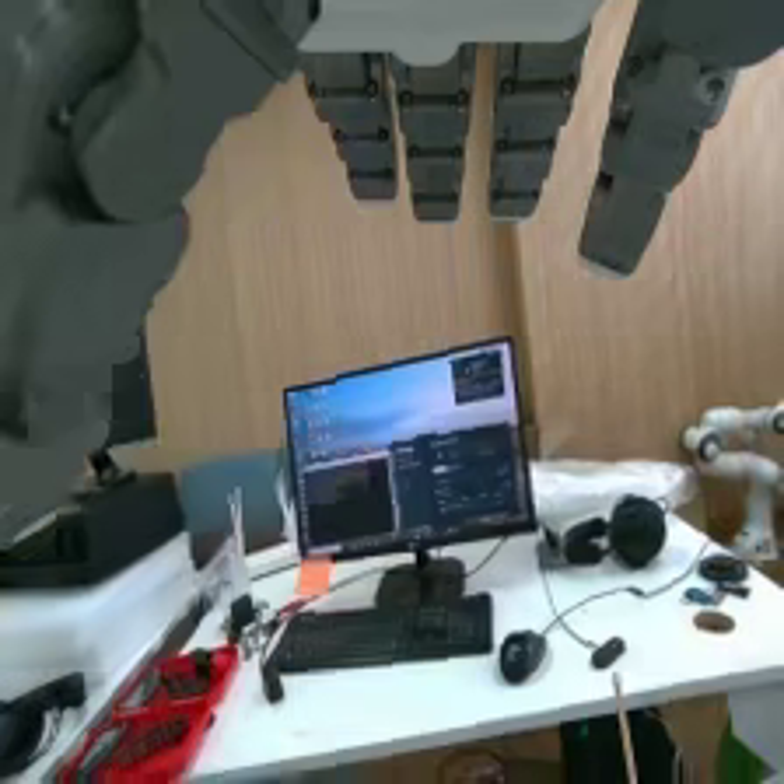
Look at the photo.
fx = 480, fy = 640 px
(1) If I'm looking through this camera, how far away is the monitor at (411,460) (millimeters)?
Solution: Around 1082 mm.
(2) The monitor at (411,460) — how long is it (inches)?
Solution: Best guess, 20.8 in.
